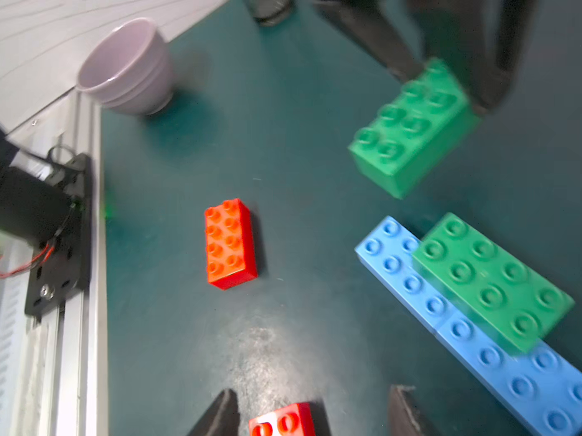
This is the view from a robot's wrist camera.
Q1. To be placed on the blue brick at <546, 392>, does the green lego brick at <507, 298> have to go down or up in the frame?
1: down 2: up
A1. 1

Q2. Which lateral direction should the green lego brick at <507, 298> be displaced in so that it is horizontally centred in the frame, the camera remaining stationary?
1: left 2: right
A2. 1

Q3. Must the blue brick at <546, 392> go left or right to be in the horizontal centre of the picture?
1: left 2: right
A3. 1

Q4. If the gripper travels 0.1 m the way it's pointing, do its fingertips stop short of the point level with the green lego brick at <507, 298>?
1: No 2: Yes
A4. 1

